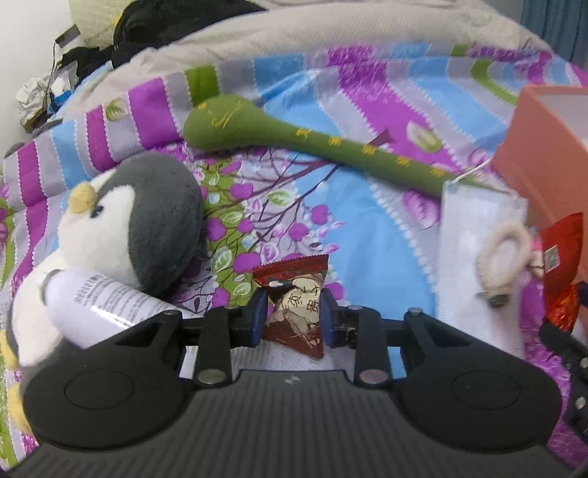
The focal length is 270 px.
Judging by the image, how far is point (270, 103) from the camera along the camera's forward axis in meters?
0.350

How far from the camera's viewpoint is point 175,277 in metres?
0.213

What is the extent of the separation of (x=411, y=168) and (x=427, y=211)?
1.77 inches

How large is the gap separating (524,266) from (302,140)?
0.272 metres

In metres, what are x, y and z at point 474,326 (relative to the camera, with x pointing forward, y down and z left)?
(0.182, 0.079, -0.151)

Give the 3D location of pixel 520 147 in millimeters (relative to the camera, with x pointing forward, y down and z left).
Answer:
(209, -90, -244)

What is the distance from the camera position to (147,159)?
0.220 m

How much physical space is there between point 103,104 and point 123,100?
4.8 centimetres

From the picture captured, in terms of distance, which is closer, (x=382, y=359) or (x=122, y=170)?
(x=382, y=359)

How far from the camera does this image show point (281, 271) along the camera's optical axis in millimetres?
167

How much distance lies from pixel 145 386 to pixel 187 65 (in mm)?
428

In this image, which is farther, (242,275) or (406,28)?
(406,28)

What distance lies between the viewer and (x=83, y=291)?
13.7 centimetres

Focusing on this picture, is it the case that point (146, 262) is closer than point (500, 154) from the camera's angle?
Yes

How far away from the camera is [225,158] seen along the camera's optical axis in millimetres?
329

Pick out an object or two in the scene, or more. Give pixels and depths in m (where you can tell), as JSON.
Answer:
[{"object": "dark red candy wrapper", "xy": [296, 305], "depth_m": 0.154}, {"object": "green stuffed snake", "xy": [294, 136], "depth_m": 0.292}, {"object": "white face mask", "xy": [478, 228], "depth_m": 0.214}, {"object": "cream hair tie", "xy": [504, 254]}, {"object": "white bottle", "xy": [99, 302], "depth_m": 0.138}]

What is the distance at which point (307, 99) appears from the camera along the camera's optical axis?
13.57 inches

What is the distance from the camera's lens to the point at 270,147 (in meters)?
0.316
